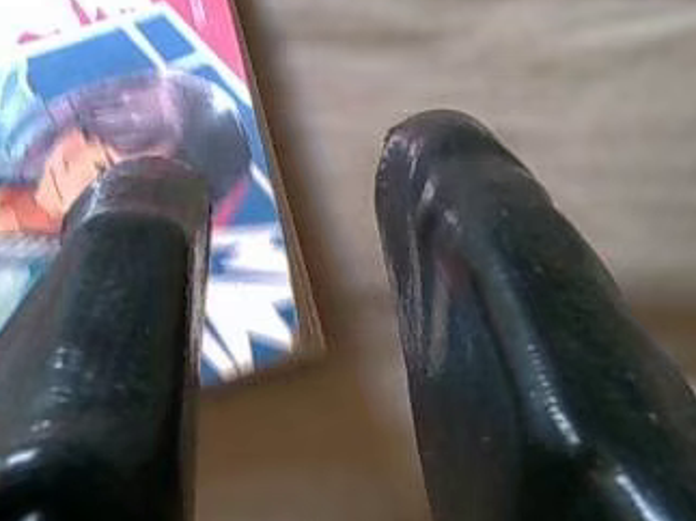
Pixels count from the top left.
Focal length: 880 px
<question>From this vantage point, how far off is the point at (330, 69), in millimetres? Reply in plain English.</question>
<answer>Looking through the camera, the point at (330, 69) is about 209 mm away.</answer>
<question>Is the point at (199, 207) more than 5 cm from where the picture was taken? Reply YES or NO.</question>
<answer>YES</answer>
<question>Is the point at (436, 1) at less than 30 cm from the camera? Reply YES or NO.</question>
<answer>YES</answer>
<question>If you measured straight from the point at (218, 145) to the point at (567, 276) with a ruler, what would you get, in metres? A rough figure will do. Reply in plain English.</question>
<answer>The point at (567, 276) lies at a distance from the point at (218, 145) of about 0.14 m.</answer>
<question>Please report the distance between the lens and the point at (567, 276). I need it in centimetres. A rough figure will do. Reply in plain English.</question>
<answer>From where the picture was taken, the point at (567, 276) is about 7 cm away.</answer>
